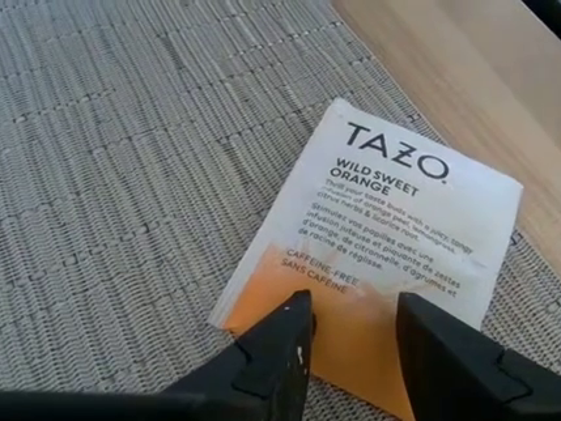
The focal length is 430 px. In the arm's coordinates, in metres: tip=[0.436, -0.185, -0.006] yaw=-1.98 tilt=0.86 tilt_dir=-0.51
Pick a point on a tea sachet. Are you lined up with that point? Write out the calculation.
Tea sachet: pixel (387, 224)
Where the gripper would land if it went straight down: (346, 313)
Error right in the image ≈ 0.009 m
Error up in the image ≈ 0.021 m
Image right, in the arm's axes = (cos(yaw), sin(yaw)) = (cos(-1.98), sin(-1.98)) = (-0.398, -0.917)
Image up, in the arm's axes = (-sin(yaw), cos(yaw)) = (0.917, -0.398)
Move = error right × image right + error up × image up = 0.009 × (-0.398, -0.917) + 0.021 × (0.917, -0.398) = (0.016, -0.017) m
Target = tip + move = (0.436, -0.185) + (0.016, -0.017) = (0.452, -0.202) m
Distance to move = √(0.016² + (-0.017)²) = 0.023 m
Lined up (within 0.02 m)? 0.023 ≥ 0.02, so no
